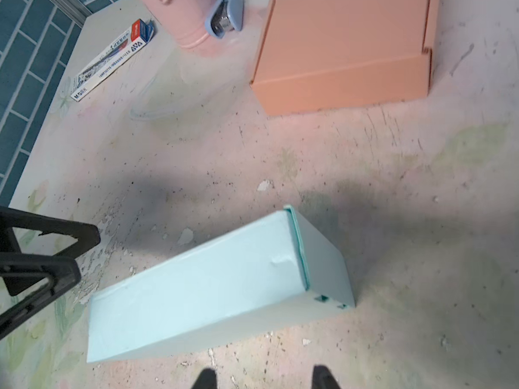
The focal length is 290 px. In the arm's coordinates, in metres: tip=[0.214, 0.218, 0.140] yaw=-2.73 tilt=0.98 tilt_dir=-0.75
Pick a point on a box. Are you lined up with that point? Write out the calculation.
Box: at (211, 290)
Where the gripper would land if lowered vertically: (356, 361)
Gap right in the picture ≈ -0.044 m
Gap up in the picture ≈ 0.036 m
Picture right, in the arm's axes = (cos(yaw), sin(yaw)) = (cos(-2.73), sin(-2.73)) = (-0.916, -0.400)
Picture up, in the arm's axes = (-sin(yaw), cos(yaw)) = (0.400, -0.916)
Move = gap right * picture right + gap up * picture up = -0.044 * (-0.916, -0.400) + 0.036 * (0.400, -0.916) = (0.055, -0.015) m
New position = tip + move = (0.214, 0.218) + (0.055, -0.015) = (0.269, 0.203) m
Distance to move = sqrt(0.055^2 + (-0.015)^2) = 0.057 m
Lined up (within 0.02 m)? 0.057 >= 0.02, so no
